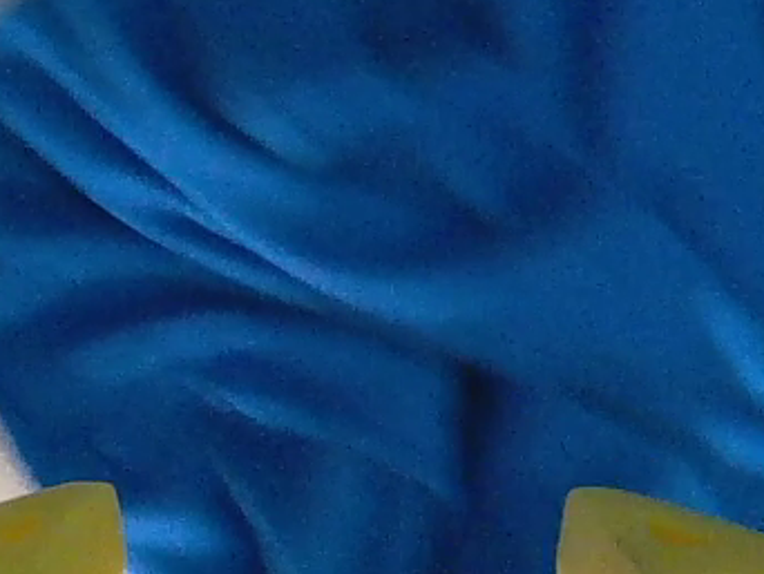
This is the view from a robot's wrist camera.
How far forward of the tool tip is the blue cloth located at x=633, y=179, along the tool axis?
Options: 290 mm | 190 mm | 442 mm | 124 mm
124 mm
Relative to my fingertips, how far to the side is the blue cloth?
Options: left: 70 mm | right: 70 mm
right: 70 mm
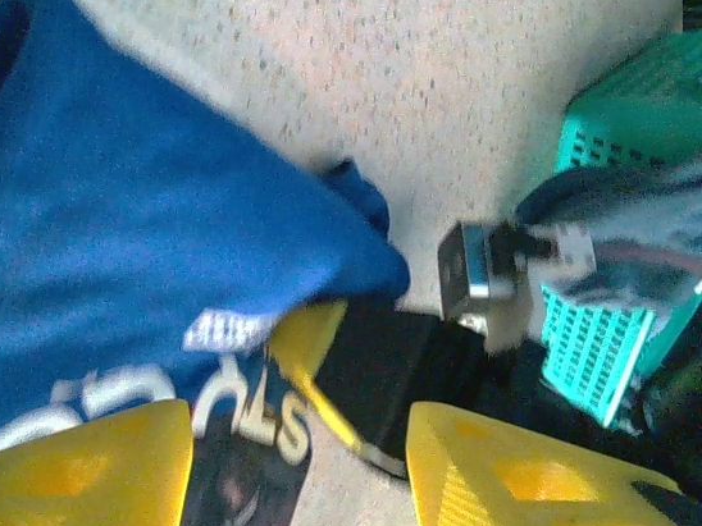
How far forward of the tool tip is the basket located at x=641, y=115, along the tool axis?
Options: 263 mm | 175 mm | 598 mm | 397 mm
263 mm
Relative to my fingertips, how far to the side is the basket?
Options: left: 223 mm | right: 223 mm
right: 223 mm
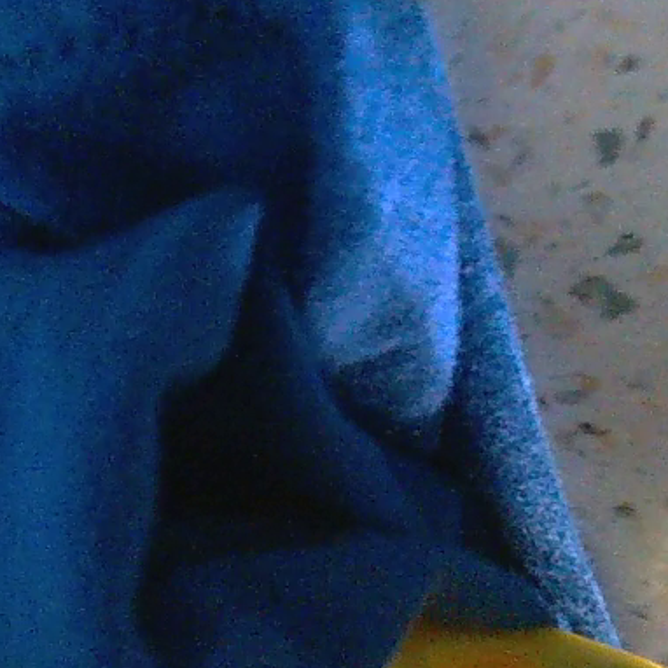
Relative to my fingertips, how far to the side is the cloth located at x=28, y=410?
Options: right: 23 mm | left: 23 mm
left: 23 mm
